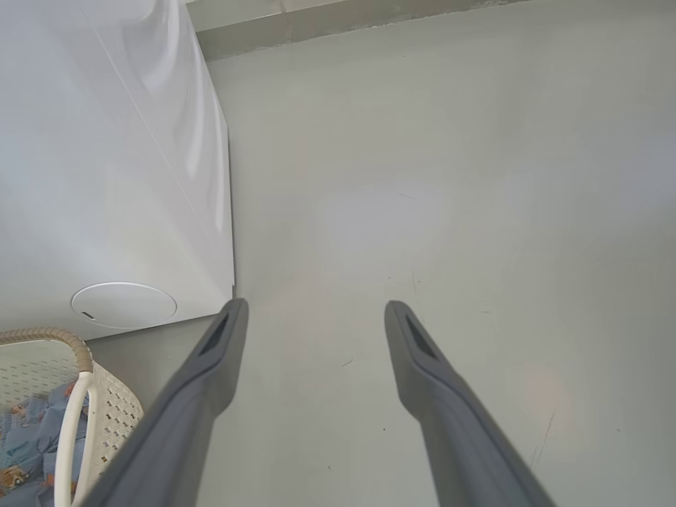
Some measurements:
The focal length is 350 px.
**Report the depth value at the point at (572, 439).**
~33.7 centimetres

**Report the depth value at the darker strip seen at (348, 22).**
~81.7 centimetres

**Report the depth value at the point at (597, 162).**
~53.9 centimetres

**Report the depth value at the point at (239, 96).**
~71.1 centimetres

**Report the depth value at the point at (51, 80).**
~17.0 centimetres

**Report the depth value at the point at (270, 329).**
~41.5 centimetres

